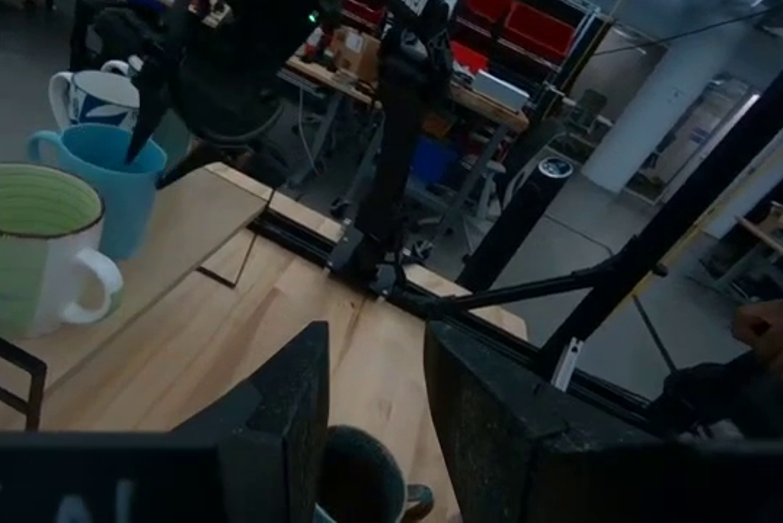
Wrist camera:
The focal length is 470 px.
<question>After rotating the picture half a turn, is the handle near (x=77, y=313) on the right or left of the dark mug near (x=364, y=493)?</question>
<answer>right</answer>
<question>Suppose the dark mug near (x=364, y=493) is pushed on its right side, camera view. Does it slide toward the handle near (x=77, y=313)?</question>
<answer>yes</answer>
